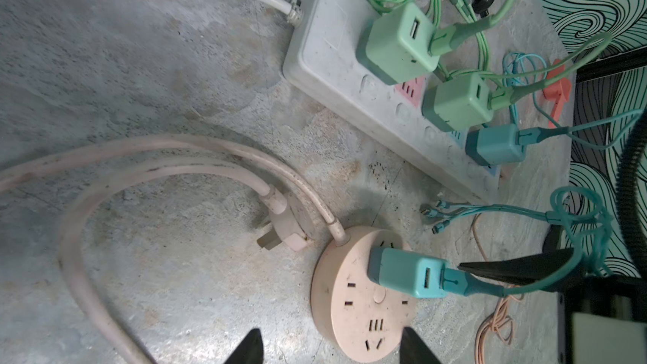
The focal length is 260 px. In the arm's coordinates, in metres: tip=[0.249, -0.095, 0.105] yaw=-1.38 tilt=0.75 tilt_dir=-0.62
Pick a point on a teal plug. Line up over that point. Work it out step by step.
Teal plug: at (414, 274)
Where the gripper would land: (247, 277)
Error right in the image ≈ 0.086 m
Error up in the image ≈ 0.004 m
Image right, in the arm's axes = (cos(yaw), sin(yaw)) = (cos(-1.38), sin(-1.38)) = (0.190, -0.982)
Image up, in the arm's axes = (-sin(yaw), cos(yaw)) = (0.982, 0.190)
Move = error right × image right + error up × image up = 0.086 × (0.190, -0.982) + 0.004 × (0.982, 0.190) = (0.020, -0.084) m
New position = tip + move = (0.249, -0.095) + (0.020, -0.084) = (0.269, -0.179) m
Length of the move = √(0.020² + (-0.084)²) = 0.086 m
Lined up before moving (within 0.02 m)? 0.086 ≥ 0.02, so no
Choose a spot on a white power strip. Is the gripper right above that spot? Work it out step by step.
White power strip: at (323, 68)
Where the gripper would land: (247, 277)
Error right in the image ≈ 0.040 m
Error up in the image ≈ 0.134 m
Image right, in the arm's axes = (cos(yaw), sin(yaw)) = (cos(-1.38), sin(-1.38)) = (0.190, -0.982)
Image up, in the arm's axes = (-sin(yaw), cos(yaw)) = (0.982, 0.190)
Move = error right × image right + error up × image up = 0.040 × (0.190, -0.982) + 0.134 × (0.982, 0.190) = (0.139, -0.014) m
New position = tip + move = (0.249, -0.095) + (0.139, -0.014) = (0.388, -0.109) m
Length of the move = √(0.139² + (-0.014)²) = 0.140 m
Lined up (within 0.02 m)? 0.140 ≥ 0.02, so no
